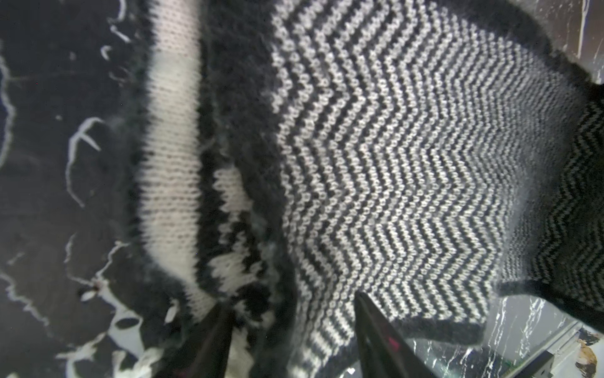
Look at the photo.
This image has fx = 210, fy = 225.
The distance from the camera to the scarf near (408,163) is 4.4 inches.
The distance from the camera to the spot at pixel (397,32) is 3.8 inches.
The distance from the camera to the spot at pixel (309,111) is 3.5 inches.
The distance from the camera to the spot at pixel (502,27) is 4.9 inches.
